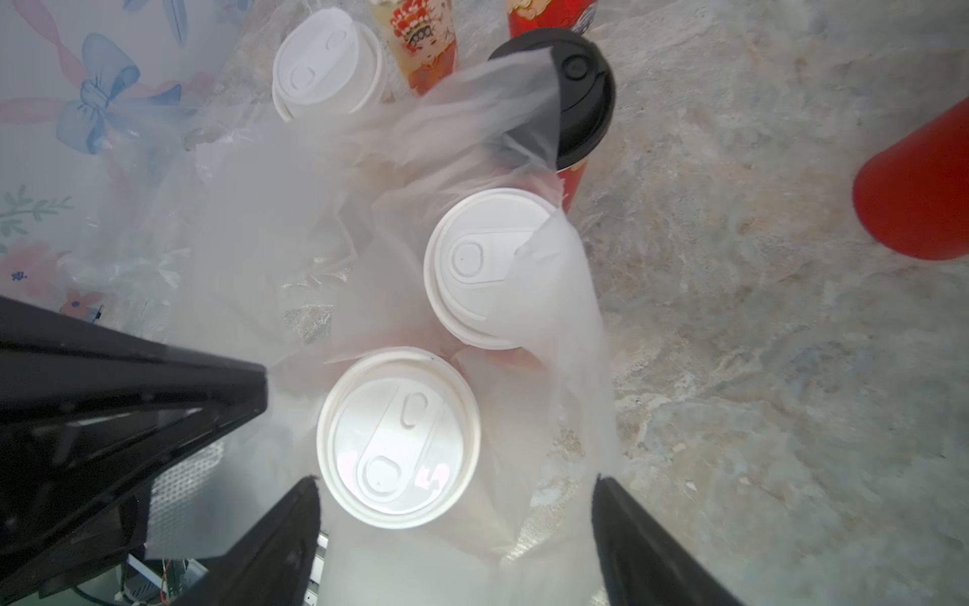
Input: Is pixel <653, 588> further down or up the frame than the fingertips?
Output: Pixel <653, 588> is further down in the frame.
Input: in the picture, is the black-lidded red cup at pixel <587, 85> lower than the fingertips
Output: No.
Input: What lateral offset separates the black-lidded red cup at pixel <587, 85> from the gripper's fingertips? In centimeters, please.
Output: Looks like 7.3 centimeters to the right.
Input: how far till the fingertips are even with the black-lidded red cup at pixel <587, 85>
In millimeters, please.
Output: The black-lidded red cup at pixel <587, 85>: 176 millimeters.
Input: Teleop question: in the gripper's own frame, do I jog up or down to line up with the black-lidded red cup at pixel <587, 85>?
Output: Shift up.
